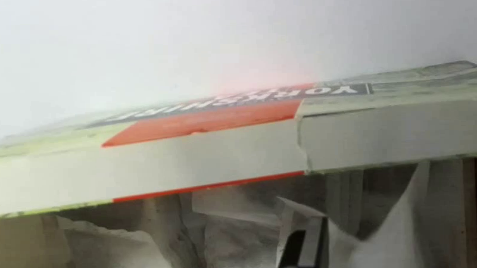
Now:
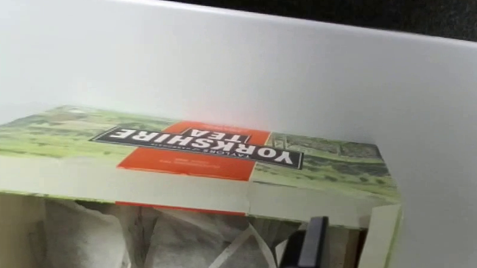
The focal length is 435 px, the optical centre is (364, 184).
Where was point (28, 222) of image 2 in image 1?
[57, 264]
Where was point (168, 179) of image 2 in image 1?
[175, 145]
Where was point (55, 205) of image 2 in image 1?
[76, 236]
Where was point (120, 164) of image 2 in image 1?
[107, 142]
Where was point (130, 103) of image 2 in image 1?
[142, 92]
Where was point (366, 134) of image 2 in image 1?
[449, 48]
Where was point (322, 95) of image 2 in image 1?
[376, 9]
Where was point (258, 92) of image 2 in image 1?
[291, 30]
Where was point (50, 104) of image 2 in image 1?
[56, 120]
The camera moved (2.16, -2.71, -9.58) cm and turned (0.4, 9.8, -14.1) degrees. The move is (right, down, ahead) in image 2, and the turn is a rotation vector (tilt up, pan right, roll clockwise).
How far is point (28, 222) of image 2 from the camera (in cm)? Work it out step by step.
In image 1: (57, 264)
Lens distortion: small
Without the rotation = (57, 264) rotated by (-0.4, -9.8, 14.1) degrees = (-84, 180)
Shift in x = -84 − 28 = -112 px
Pixels from centre = -84 − 364 = -448 px
Depth = (focal length × move right − pixels from centre × move ahead) ÷ shift = (435 × 2.16 − (-448) × (-9.58)) ÷ (-112) = (939.6 − 4291.84) ÷ (-112) = -3352.24 ÷ (-112) = 29.9 cm
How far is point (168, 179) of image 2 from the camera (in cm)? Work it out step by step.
In image 1: (175, 145)
Lens distortion: small
Without the rotation = (175, 145) rotated by (-0.4, -9.8, 14.1) degrees = (96, 86)
Shift in y = 86 − 179 = -93 px
Pixels from centre = 86 − 184 = -98 px
Depth = (focal length × move down − pixels from centre × move ahead) ÷ shift = (435 × (-2.71) − (-98) × (-9.58)) ÷ (-93) = (-1178.85 − 938.84) ÷ (-93) = -2117.69 ÷ (-93) = 22.8 cm
